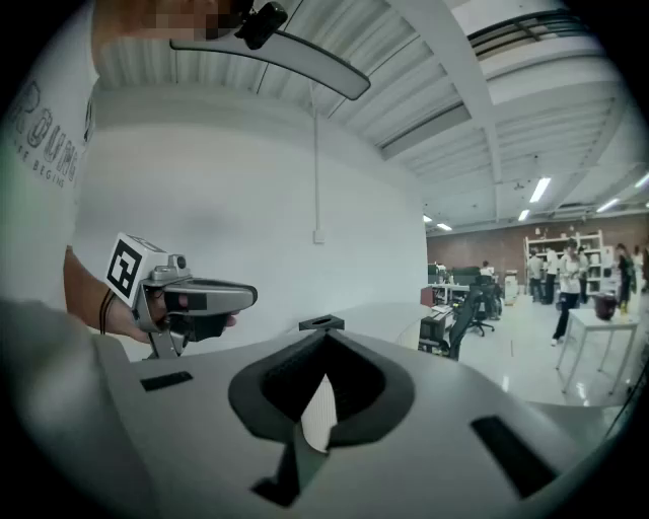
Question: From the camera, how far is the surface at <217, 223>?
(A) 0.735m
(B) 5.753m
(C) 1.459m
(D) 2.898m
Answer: (A)

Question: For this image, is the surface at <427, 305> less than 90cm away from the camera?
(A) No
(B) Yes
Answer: (A)

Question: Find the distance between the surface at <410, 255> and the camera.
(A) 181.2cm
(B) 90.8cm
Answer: (A)

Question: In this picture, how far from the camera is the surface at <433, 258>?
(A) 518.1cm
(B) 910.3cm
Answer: (A)

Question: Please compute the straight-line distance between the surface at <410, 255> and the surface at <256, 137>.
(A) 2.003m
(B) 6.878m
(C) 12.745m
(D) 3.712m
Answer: (A)

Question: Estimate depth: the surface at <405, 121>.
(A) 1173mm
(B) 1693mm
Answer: (A)

